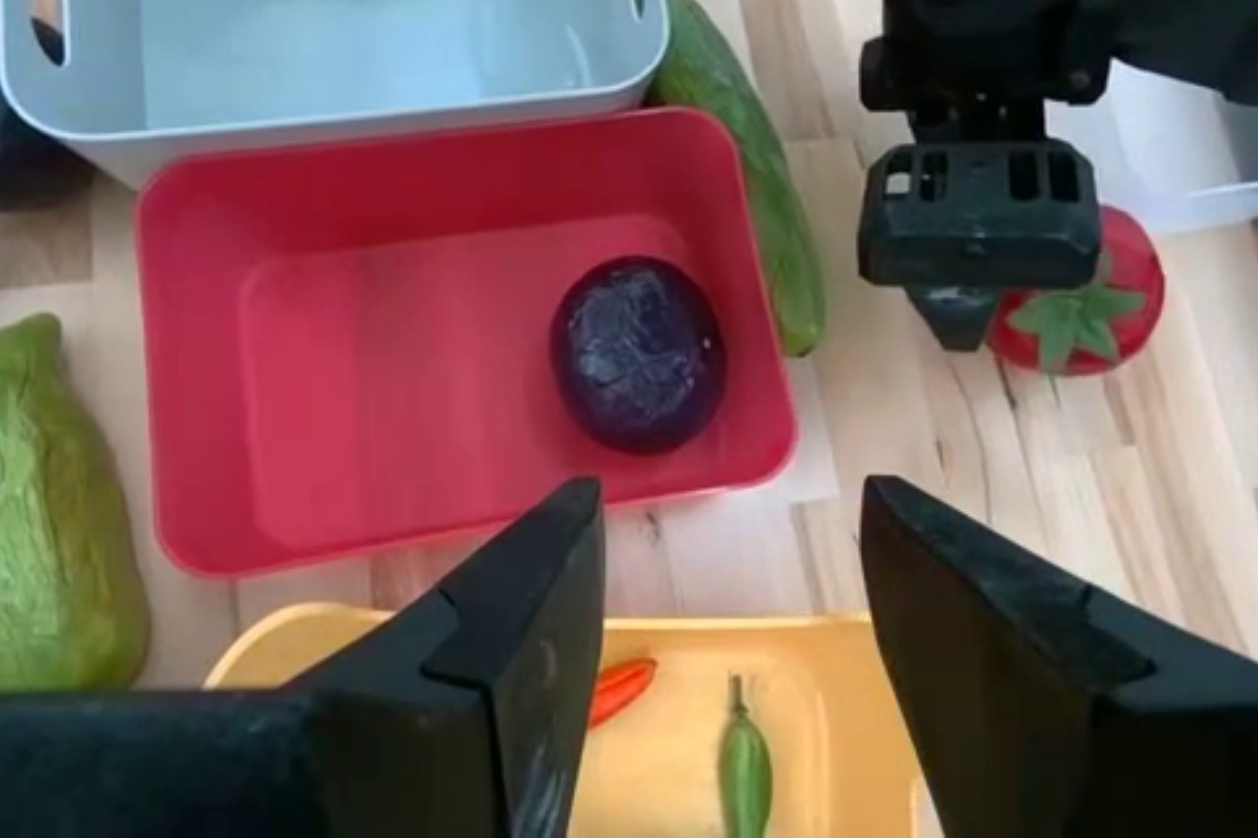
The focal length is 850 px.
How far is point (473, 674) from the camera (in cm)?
6.0
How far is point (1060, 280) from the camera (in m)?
0.20
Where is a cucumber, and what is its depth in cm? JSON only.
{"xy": [750, 142], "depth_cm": 30.9}
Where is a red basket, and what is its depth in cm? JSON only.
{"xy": [332, 395], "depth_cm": 30.7}
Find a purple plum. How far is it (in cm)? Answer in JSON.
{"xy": [643, 348], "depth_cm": 27.0}
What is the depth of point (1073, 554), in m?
0.33
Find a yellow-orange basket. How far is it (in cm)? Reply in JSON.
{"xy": [672, 680], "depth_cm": 29.6}
